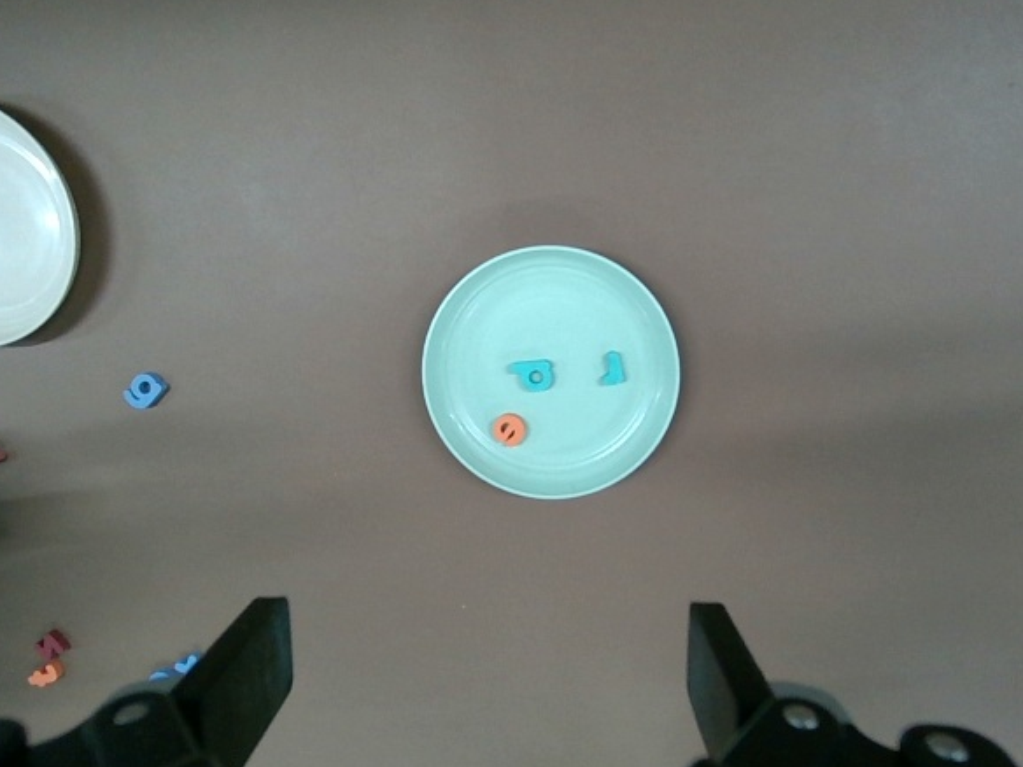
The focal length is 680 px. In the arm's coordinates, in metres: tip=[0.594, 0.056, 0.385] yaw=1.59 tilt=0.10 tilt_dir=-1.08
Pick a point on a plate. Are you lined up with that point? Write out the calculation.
Plate: pixel (549, 351)
Going straight down, the gripper lands at: (565, 367)
Error right in the picture ≈ -0.013 m
Error up in the picture ≈ 0.013 m
Picture right, in the arm's axes = (cos(yaw), sin(yaw)) = (cos(1.59), sin(1.59)) = (-0.019, 1.000)
Picture up, in the arm's axes = (-sin(yaw), cos(yaw)) = (-1.000, -0.019)
Move = error right · picture right + error up · picture up = -0.013 · (-0.019, 1.000) + 0.013 · (-1.000, -0.019) = (-0.013, -0.013) m
Target = tip + move = (0.594, 0.056) + (-0.013, -0.013) = (0.581, 0.043) m
Distance to move = √((-0.013)² + (-0.013)²) = 0.018 m
Lined up (within 0.02 m)? 0.018 < 0.02, so yes
